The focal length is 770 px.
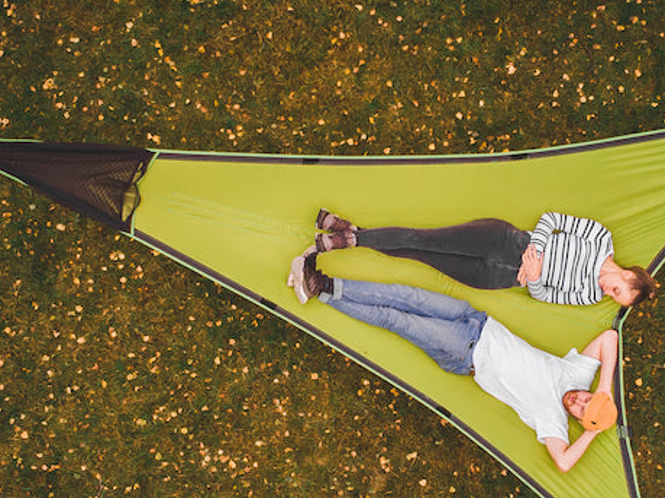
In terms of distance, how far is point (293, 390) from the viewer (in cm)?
439

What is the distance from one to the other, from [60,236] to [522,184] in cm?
258

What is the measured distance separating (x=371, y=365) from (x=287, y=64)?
5.97ft

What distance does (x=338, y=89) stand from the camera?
15.0ft

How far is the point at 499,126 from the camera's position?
15.1 feet

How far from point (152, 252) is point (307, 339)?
1016 mm

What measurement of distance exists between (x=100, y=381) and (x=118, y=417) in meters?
0.23

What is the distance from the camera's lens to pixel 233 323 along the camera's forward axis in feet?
14.4

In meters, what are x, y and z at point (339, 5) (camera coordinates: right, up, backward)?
(0.04, 1.40, -4.60)

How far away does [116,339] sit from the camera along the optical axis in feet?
14.3

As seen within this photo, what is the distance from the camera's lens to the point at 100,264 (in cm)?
440

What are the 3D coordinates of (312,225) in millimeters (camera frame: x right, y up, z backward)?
(-108, 118, -4077)

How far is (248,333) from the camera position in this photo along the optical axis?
440 centimetres

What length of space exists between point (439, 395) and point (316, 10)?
91.1 inches

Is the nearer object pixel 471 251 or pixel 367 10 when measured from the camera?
pixel 471 251

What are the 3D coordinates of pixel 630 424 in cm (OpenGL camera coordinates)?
(173, -103, -441)

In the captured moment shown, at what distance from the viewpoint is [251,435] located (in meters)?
4.35

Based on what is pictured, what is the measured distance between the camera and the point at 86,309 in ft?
14.3

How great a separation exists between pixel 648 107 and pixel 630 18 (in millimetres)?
535
